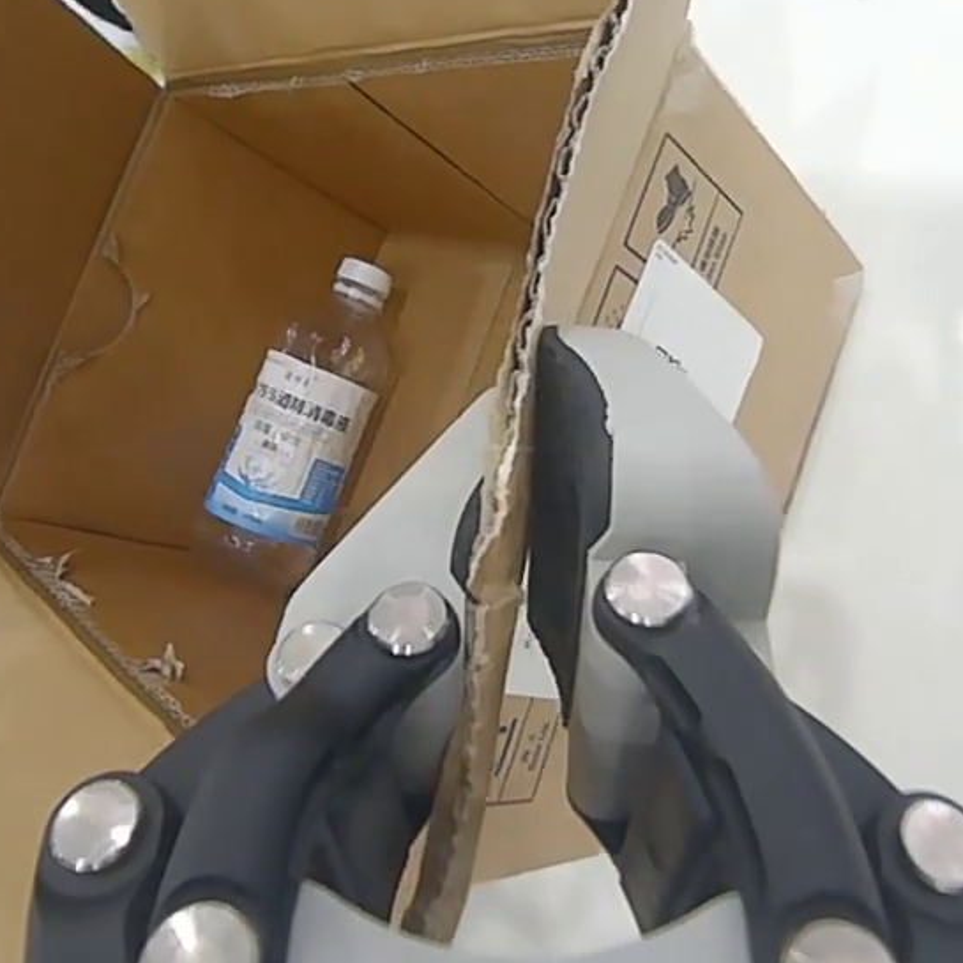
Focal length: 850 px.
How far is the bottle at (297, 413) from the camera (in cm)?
39.7
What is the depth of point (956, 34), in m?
0.347
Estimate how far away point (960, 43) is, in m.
0.345
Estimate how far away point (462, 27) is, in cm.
25.2
